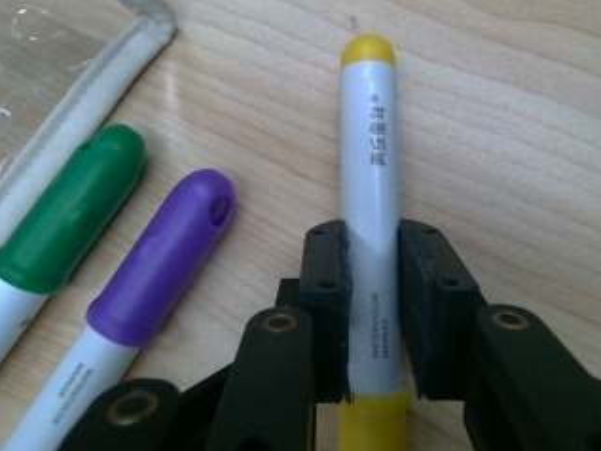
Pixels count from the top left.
Question: Depth reading at the yellow marker at (x=370, y=188)? Tell me briefly.
Answer: In camera coordinates, the yellow marker at (x=370, y=188) has a depth of 8.6 cm.

Question: Where along the depth axis is point (x=279, y=323), counting from the camera? Tell me briefly.
Answer: Point (x=279, y=323) has a depth from the camera of 6.9 cm.

Question: Depth of the purple marker at (x=143, y=283) from the viewer? Tell me briefly.
Answer: From where the picture was taken, the purple marker at (x=143, y=283) is about 10.3 cm away.

Question: The green marker at (x=48, y=247) is how far from point (x=260, y=167)? Tell me briefly.
Answer: The real-world distance between point (x=260, y=167) and the green marker at (x=48, y=247) is approximately 5.6 cm.

Question: From where this photo was taken, how far away is the wooden counter at (x=581, y=160)? Tell me briefly.
Answer: The wooden counter at (x=581, y=160) lies at roughly 10.7 cm from the camera.

Question: What's the 3D distance the purple marker at (x=143, y=283) to the wooden counter at (x=581, y=160)? Tell me briefly.
Answer: Straight-line distance, the purple marker at (x=143, y=283) to the wooden counter at (x=581, y=160): 12.0 cm.

Question: How far into the scene is the green marker at (x=48, y=247), counting from the camera? Tell me briefly.
Answer: The green marker at (x=48, y=247) has a depth from the camera of 10.7 cm.

